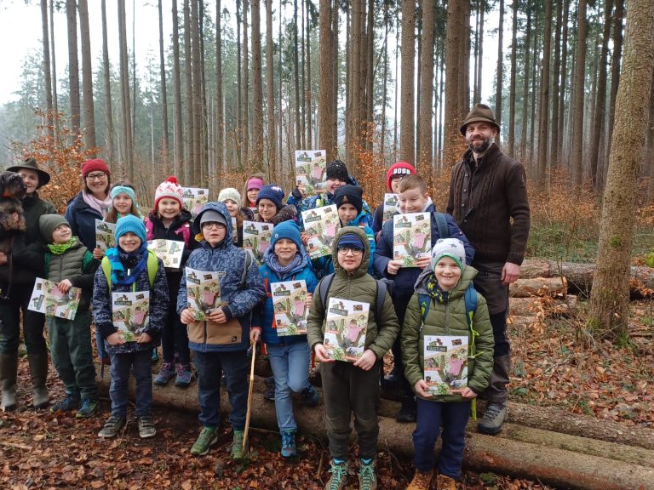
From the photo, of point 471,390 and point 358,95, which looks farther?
point 358,95

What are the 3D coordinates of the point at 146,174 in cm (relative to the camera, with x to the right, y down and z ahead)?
(-869, -337, 2062)

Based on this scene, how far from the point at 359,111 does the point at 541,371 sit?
10.6 meters

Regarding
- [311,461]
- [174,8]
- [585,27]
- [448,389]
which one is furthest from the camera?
[174,8]

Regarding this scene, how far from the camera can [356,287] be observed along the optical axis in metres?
3.53

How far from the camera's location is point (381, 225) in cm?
463

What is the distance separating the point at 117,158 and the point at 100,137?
20.7 meters

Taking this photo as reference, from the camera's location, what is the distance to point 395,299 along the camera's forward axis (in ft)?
12.9

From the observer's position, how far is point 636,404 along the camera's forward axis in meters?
4.78

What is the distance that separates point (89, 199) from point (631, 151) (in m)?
6.49

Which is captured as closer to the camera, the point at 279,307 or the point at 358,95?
the point at 279,307

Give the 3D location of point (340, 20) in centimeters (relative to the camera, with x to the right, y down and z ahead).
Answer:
(64, -1142, 2239)

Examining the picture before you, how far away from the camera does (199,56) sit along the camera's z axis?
23.7m

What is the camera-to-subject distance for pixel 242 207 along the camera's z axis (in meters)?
5.51

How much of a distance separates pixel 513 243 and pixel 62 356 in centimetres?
454

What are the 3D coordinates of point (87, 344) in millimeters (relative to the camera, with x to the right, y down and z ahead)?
(-2476, 1023, 4410)

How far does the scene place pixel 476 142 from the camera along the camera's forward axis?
395cm

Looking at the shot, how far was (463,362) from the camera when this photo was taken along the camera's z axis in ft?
11.2

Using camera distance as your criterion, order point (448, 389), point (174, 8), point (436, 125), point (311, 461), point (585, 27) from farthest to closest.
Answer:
point (436, 125), point (174, 8), point (585, 27), point (311, 461), point (448, 389)

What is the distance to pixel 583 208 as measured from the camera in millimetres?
12500

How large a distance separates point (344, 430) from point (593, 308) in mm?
4275

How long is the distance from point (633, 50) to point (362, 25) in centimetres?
1044

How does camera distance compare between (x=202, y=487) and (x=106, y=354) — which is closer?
(x=202, y=487)
